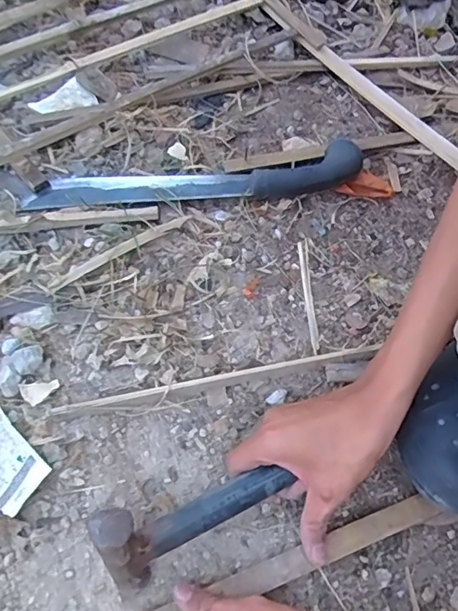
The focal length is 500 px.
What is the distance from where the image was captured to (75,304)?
1.664ft

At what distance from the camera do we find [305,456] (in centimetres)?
40.1

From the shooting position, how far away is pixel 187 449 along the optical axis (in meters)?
0.464

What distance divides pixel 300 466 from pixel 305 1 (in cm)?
72.6

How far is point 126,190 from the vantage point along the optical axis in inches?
22.73

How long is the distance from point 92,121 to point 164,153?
9.4 cm

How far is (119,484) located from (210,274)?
219mm

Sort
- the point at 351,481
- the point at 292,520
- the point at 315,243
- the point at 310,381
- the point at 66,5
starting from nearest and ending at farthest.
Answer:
the point at 351,481 < the point at 292,520 < the point at 310,381 < the point at 315,243 < the point at 66,5

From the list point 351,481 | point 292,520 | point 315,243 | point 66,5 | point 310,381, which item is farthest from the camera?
point 66,5

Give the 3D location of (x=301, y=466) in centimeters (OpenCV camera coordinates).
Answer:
(5.9, 12.7, 40.1)

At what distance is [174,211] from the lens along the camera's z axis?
0.568m

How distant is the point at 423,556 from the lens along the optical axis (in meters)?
0.423

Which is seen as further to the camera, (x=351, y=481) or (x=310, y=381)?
(x=310, y=381)

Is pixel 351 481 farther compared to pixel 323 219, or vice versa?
pixel 323 219

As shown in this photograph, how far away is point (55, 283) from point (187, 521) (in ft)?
0.836

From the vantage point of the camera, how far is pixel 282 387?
0.494 metres

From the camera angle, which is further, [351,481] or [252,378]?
[252,378]

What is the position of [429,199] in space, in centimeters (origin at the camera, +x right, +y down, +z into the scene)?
(25.6, -13.5, 60.9)

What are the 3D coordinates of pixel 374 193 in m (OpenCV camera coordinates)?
(0.179, -0.138, 0.592)

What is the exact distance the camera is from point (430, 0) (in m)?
0.742

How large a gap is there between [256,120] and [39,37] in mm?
293

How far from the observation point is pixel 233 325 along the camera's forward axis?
0.520 m

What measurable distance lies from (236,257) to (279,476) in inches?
9.35
